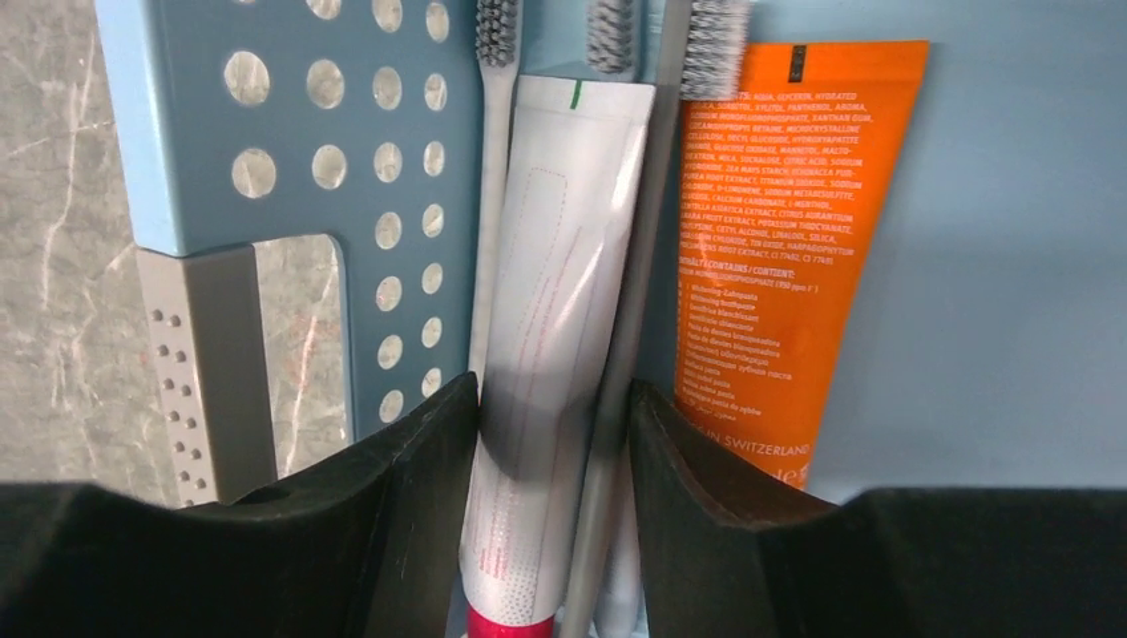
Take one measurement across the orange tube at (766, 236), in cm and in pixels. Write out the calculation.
Real size ≈ 3.8 cm
Opposite edges: (681, 212), (862, 264)
Size in the image = √((862 - 681)² + (264 - 212)²) = 188 px
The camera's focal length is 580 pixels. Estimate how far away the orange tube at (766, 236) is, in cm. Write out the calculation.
Depth = focal length · real size / size in the image = 580 · 3.8 / 188 = 11.7 cm
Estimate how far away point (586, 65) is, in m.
0.130
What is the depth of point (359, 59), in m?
0.109
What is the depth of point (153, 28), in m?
0.078
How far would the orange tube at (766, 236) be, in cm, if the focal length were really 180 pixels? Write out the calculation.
Depth = focal length · real size / size in the image = 180 · 3.8 / 188 = 3.6 cm
